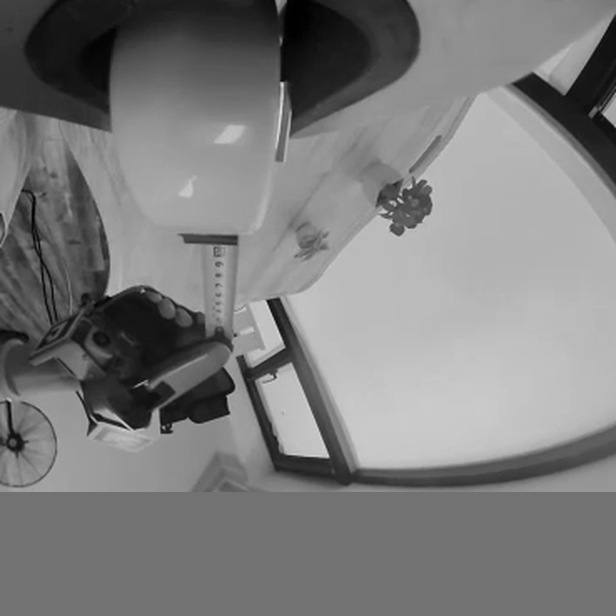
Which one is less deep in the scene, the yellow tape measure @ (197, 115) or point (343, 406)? The yellow tape measure @ (197, 115)
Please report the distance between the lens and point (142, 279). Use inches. Around 18.9 inches
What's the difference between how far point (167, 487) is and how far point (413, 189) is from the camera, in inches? Around 45.4 inches
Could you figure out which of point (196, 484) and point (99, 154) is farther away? Point (196, 484)
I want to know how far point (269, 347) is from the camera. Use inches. Around 72.4 inches
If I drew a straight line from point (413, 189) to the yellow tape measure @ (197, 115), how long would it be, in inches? Around 20.6 inches
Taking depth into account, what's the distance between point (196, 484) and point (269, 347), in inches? Around 76.0 inches
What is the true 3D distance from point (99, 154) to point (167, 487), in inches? Around 125.1 inches
